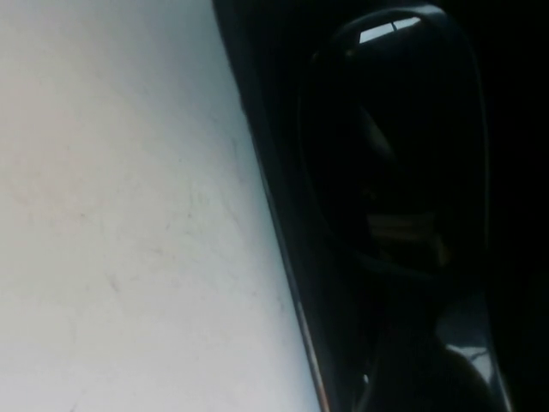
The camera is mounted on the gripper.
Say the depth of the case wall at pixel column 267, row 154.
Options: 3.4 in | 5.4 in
5.4 in

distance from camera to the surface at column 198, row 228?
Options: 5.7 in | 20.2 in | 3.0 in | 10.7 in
5.7 in

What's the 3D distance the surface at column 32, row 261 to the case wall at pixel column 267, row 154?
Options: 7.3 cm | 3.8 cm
7.3 cm

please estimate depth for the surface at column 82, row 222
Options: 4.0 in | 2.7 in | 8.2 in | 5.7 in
5.7 in

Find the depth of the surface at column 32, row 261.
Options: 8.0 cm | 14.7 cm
14.7 cm

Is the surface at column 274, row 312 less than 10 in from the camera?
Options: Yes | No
Yes

